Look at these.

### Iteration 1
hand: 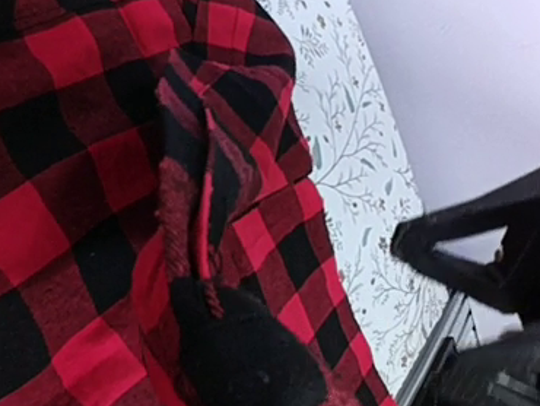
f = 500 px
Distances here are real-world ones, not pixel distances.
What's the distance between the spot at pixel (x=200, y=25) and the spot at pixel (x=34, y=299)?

~23.6 cm


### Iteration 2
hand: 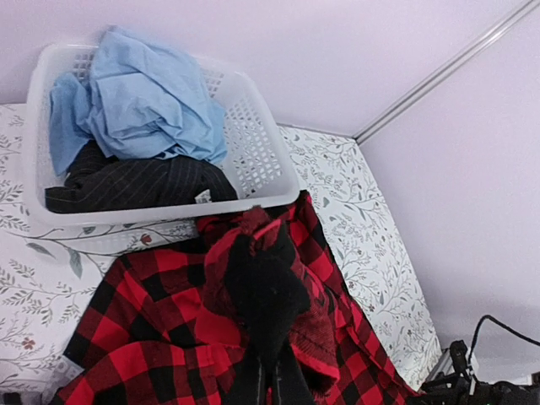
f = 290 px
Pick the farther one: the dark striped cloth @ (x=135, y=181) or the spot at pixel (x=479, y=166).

The spot at pixel (x=479, y=166) is more distant.


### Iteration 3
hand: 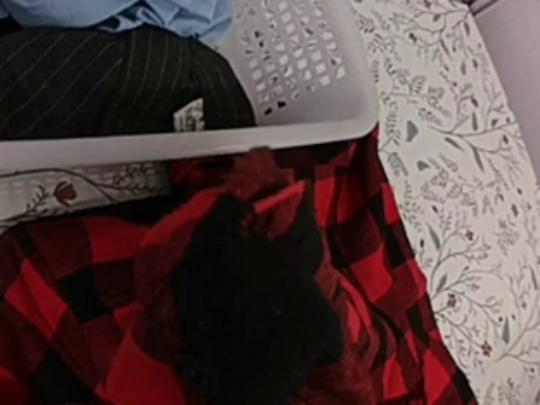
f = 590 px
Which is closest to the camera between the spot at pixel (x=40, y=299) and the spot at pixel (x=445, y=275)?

The spot at pixel (x=40, y=299) is in front.

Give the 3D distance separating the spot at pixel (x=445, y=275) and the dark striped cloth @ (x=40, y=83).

Approximately 43.8 cm.

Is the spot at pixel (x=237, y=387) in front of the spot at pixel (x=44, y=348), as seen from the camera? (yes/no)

yes


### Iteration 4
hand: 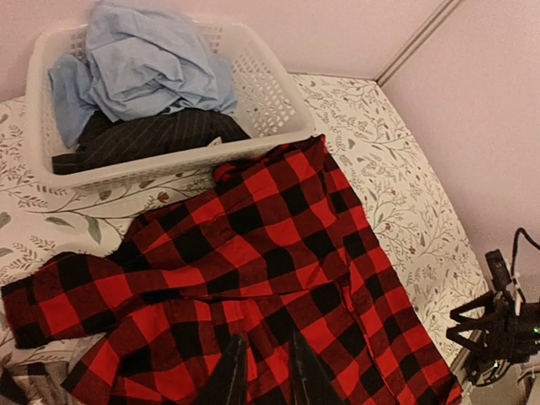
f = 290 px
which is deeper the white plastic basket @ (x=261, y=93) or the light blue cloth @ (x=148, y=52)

The white plastic basket is further away.

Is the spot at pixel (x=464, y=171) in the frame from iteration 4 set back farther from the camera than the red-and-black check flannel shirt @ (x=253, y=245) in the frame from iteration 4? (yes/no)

yes

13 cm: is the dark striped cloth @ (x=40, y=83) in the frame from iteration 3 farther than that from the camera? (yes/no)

yes


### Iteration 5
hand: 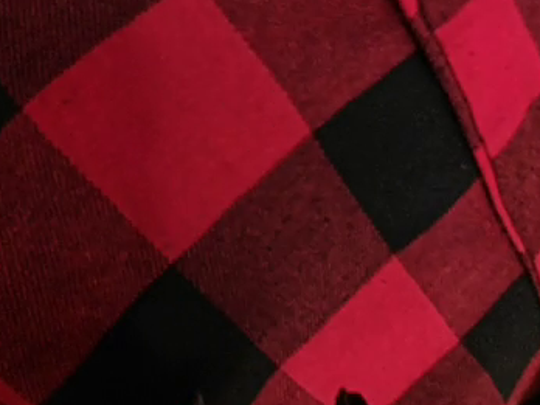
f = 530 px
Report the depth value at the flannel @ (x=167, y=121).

About 8.6 cm from the camera.

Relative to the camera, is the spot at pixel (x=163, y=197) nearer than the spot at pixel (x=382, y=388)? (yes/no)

yes

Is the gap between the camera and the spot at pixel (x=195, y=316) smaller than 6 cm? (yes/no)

no

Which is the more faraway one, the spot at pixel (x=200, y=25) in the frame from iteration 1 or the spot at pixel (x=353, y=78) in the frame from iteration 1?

the spot at pixel (x=353, y=78) in the frame from iteration 1

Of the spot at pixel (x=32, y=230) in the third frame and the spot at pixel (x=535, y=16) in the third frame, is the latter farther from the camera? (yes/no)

yes

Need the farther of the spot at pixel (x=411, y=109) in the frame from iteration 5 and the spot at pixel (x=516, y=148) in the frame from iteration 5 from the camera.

The spot at pixel (x=516, y=148) in the frame from iteration 5 lies farther out.

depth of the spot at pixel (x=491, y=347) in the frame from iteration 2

It's roughly 56.6 cm from the lens.

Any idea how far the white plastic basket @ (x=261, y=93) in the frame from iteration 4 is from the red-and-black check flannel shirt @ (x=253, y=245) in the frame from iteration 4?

Best guess: 23.8 cm.

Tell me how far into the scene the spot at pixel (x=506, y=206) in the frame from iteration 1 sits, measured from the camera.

It's 16.7 cm away.

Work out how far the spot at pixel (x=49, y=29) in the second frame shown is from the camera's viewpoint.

That's 25.2 cm.

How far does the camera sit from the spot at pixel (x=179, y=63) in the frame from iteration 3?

Approximately 35.8 cm.

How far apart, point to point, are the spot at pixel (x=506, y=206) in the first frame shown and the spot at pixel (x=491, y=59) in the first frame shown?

My estimate is 47.9 cm.

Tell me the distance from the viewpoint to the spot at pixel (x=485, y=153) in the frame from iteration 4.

About 58.5 cm from the camera.

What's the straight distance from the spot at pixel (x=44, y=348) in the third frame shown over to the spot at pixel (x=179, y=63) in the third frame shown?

Close to 19.0 cm.

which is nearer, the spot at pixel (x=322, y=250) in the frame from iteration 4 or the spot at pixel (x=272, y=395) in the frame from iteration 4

Pretty sure it's the spot at pixel (x=272, y=395) in the frame from iteration 4.

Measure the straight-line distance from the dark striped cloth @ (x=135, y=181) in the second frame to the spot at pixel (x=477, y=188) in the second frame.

Somewhere around 76.9 cm.

